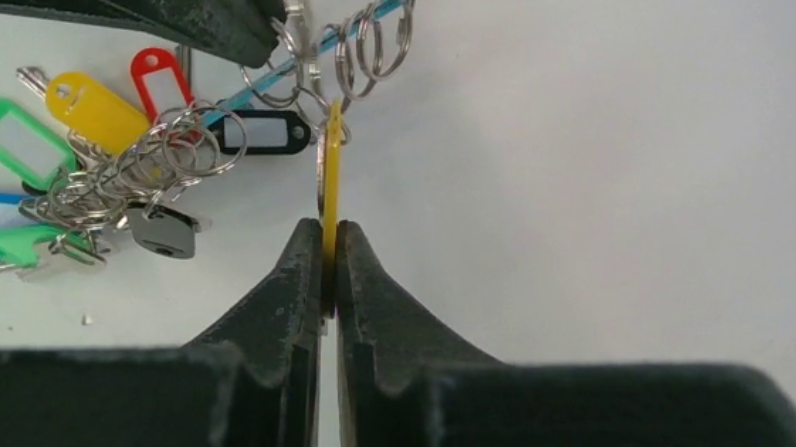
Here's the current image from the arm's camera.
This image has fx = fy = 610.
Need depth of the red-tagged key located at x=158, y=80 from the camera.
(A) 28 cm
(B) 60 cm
(A)

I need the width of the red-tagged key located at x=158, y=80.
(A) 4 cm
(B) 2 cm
(B)

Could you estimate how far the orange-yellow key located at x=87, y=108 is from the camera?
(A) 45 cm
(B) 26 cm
(B)

